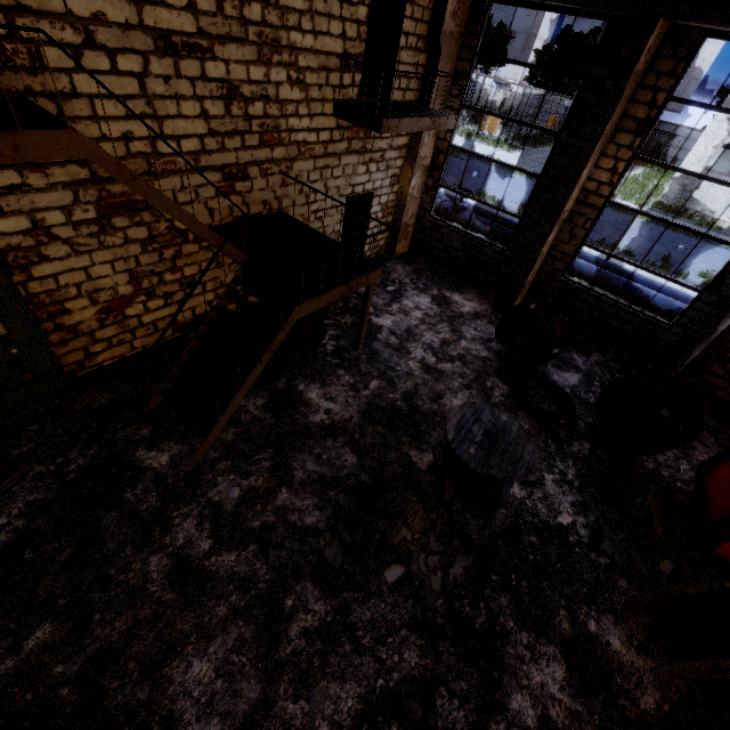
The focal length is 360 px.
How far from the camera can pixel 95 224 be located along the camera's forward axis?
5.70 meters

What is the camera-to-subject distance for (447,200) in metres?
15.6

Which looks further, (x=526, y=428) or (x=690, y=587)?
(x=526, y=428)

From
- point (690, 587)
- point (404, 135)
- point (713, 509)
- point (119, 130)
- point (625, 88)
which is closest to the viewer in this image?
point (690, 587)

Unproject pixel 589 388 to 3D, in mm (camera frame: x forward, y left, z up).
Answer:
(8992, -5522, -576)

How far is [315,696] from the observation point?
4.08 metres

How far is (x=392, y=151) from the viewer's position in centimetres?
1011

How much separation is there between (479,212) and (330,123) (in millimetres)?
8888

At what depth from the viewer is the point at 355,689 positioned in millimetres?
4223

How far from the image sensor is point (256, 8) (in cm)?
577

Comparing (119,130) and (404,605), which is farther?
(119,130)

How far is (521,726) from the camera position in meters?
4.23

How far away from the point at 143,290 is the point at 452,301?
7954 mm

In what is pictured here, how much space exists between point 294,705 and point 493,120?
40148mm

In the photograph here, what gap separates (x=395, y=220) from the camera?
11.8m

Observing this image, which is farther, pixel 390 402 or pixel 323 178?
pixel 323 178

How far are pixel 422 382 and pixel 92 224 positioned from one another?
6.60 meters

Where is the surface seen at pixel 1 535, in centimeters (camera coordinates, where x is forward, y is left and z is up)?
(477, 474, -223)

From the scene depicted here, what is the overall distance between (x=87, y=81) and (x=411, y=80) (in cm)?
737

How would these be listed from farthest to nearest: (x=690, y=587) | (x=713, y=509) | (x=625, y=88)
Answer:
1. (x=625, y=88)
2. (x=713, y=509)
3. (x=690, y=587)

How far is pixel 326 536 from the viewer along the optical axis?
211 inches

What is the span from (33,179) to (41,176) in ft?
0.35

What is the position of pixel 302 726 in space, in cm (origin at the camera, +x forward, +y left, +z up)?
(394, 67, -389)
